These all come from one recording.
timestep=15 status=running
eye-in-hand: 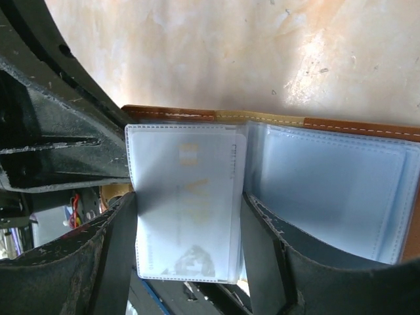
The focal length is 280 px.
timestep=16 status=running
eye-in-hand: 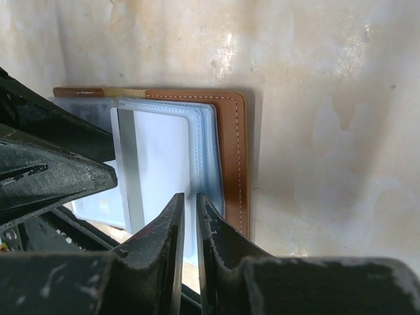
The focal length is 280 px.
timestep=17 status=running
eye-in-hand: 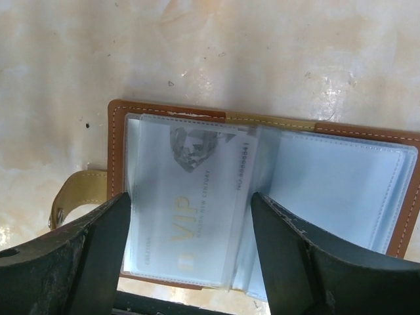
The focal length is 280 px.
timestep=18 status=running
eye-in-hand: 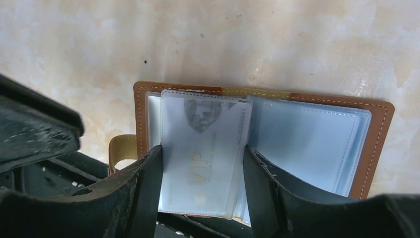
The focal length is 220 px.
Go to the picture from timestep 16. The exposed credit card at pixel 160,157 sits 2.8 centimeters from the gripper's fingertips.
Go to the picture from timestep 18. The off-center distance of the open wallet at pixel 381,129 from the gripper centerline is 10.7 centimeters to the right.
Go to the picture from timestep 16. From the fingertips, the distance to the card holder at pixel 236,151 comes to 3.7 centimeters.
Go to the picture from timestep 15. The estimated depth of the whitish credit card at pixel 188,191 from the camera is 14.0 centimeters.
